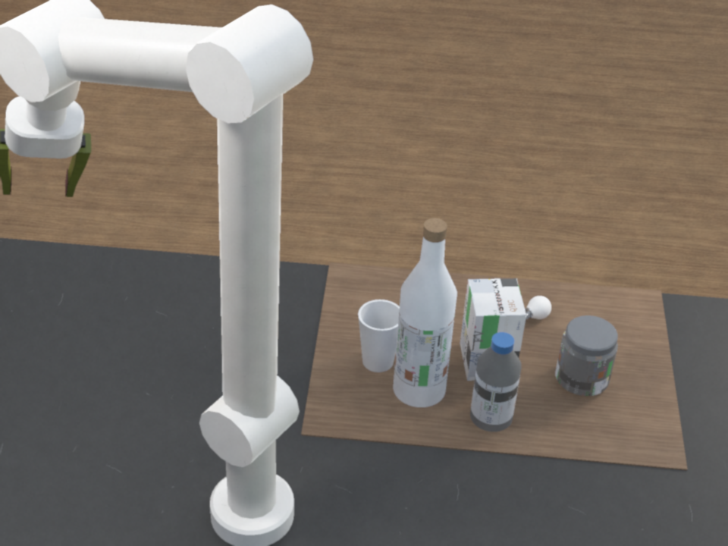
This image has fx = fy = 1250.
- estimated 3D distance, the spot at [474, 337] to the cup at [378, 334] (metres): 0.14
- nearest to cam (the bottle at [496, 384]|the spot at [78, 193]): bottle at [496, 384]
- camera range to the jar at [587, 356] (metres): 1.76
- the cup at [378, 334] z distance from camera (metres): 1.77
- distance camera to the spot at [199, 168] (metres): 3.51
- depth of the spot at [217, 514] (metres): 1.58
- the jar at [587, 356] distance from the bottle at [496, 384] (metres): 0.16
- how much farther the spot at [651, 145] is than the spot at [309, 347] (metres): 1.83
